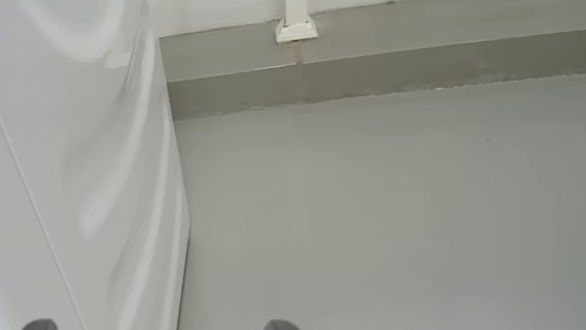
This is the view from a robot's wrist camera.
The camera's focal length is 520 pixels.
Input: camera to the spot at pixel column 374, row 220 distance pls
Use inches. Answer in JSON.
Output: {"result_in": 27.2}
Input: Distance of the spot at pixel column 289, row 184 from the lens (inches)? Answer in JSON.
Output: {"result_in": 30.1}
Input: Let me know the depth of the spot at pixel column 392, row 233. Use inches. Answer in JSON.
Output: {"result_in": 26.3}
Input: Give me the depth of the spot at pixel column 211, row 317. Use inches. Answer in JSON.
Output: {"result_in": 22.3}
